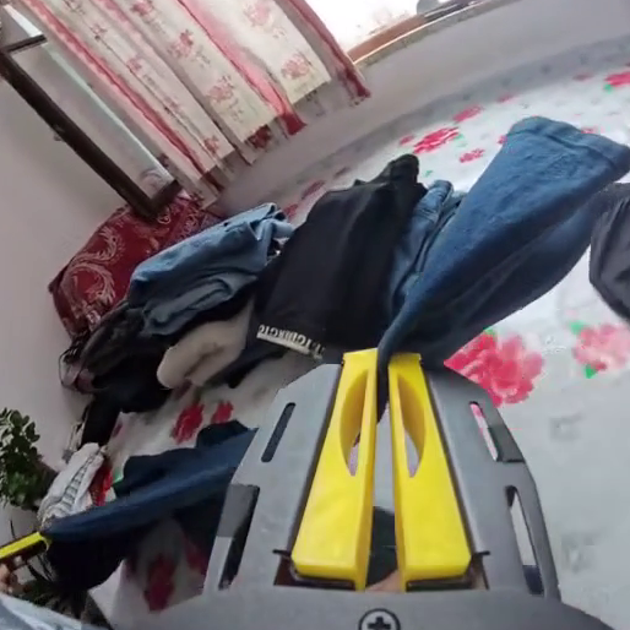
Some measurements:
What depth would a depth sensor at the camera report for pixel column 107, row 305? 135cm.
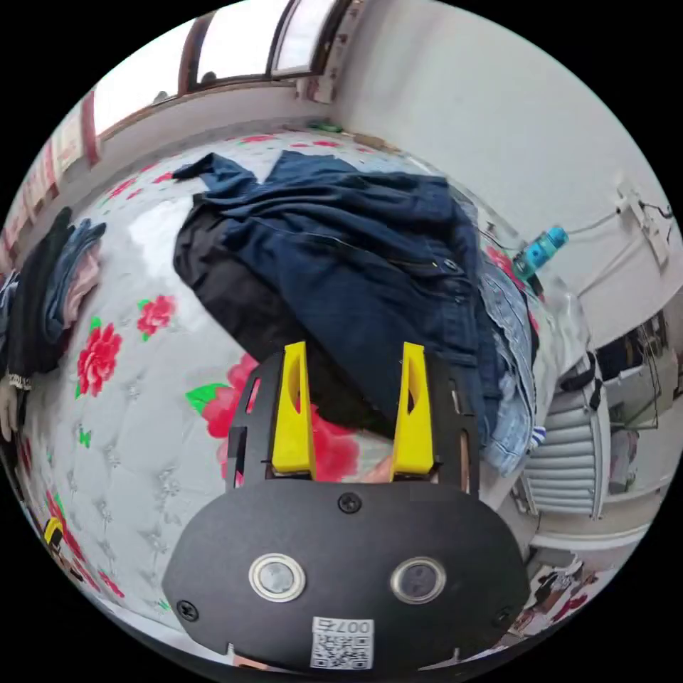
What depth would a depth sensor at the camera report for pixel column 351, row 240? 30cm.
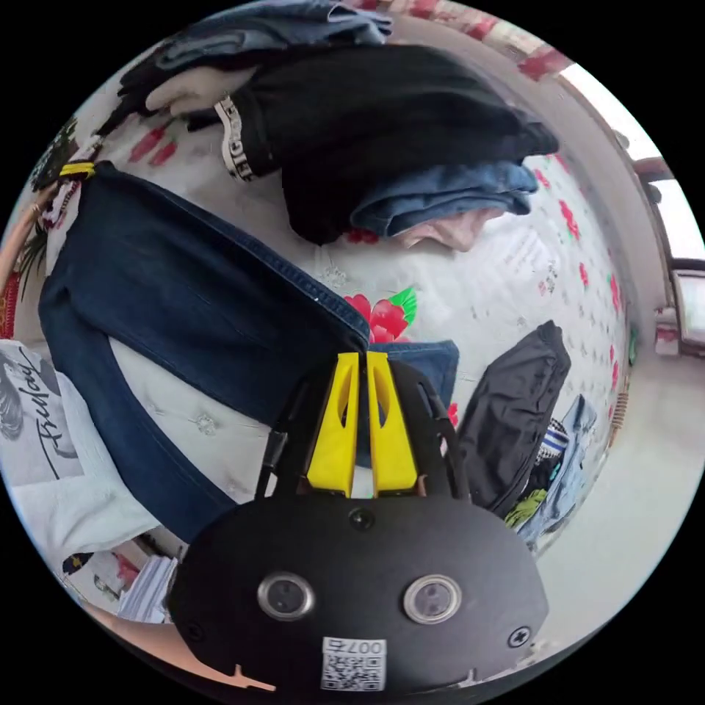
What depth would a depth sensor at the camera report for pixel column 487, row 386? 28cm.
